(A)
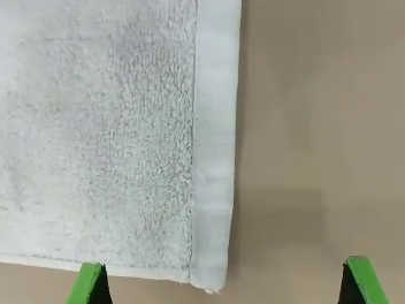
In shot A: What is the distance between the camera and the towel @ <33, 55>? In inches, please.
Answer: around 6.8 in
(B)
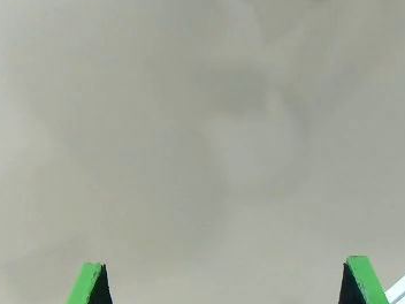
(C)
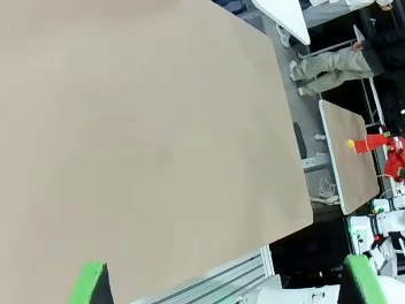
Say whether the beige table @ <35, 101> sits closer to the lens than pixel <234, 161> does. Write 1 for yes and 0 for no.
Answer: 1
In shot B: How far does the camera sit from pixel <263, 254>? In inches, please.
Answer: around 12.3 in
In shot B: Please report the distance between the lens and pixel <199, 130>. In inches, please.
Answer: around 12.0 in
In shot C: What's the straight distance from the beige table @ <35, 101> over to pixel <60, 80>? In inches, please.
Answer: around 2.2 in
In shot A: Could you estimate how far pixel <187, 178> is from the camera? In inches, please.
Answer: around 7.1 in
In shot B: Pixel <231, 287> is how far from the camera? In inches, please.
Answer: around 12.5 in
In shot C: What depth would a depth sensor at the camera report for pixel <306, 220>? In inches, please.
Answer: around 45.6 in
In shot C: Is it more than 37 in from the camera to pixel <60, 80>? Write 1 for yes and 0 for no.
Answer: 0
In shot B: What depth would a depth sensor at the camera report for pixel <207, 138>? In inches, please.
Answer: around 12.0 in
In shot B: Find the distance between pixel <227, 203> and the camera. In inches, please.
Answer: around 12.2 in
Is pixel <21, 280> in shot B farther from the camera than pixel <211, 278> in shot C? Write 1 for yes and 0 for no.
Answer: 0
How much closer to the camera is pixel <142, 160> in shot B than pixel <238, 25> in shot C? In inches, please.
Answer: 30.4 in
